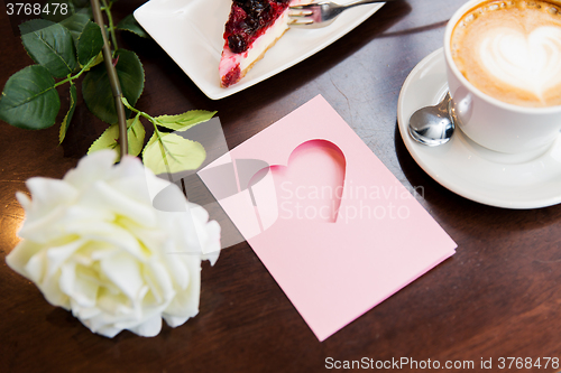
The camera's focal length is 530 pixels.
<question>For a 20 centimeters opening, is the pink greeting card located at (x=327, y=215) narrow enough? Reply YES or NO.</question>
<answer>YES</answer>
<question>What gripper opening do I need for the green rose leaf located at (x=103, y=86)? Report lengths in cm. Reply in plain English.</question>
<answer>4.0 centimeters</answer>
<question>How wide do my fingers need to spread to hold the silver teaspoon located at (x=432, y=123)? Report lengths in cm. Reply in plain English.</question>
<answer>About 2.9 centimeters across.</answer>
